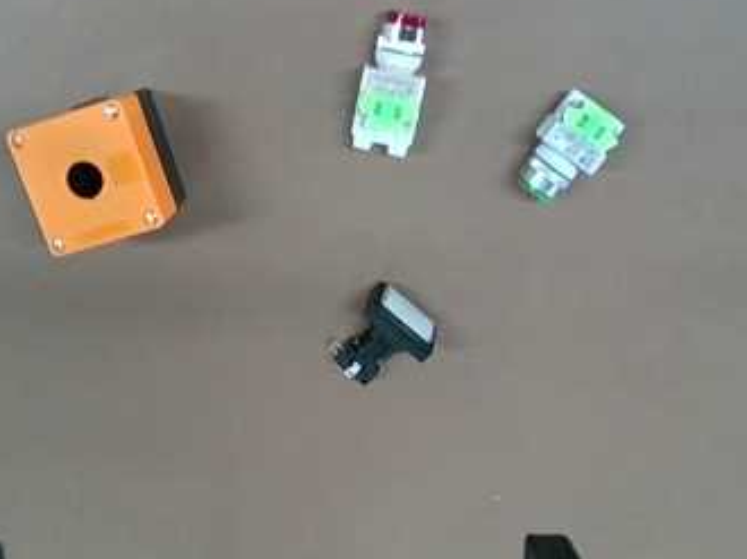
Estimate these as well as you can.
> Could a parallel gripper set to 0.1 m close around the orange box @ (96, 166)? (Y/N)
Y
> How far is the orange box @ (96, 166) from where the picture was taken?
49.7 cm
